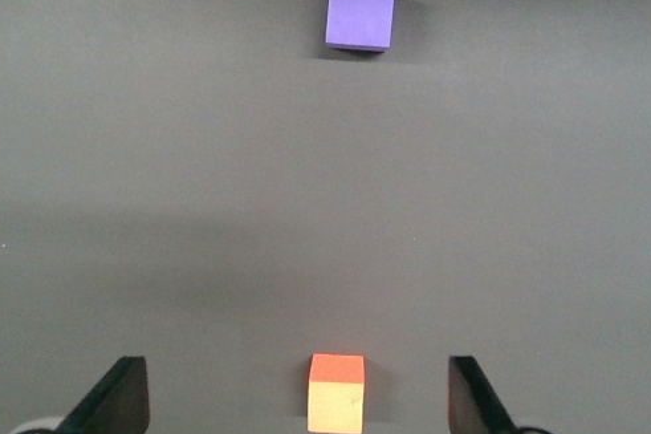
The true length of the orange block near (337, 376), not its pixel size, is 3.3 in.
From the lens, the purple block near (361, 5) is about 19.2 in away.
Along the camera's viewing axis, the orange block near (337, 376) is 22.4 in out.
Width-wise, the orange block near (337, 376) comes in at 2.3 in.
